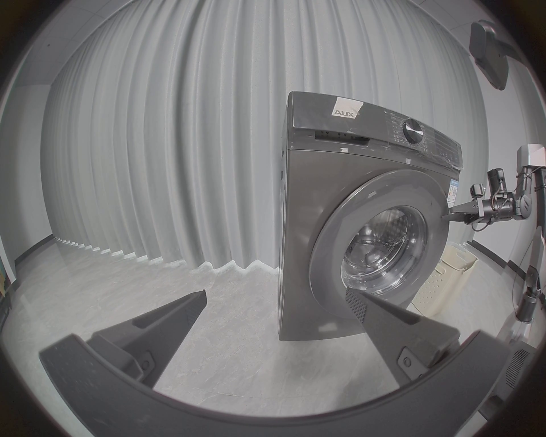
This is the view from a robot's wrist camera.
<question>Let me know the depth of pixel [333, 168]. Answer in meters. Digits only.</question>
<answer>0.279</answer>
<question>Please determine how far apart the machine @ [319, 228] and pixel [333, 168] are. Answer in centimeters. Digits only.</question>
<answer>13.5</answer>
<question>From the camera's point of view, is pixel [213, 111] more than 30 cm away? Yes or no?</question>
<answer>Yes.</answer>
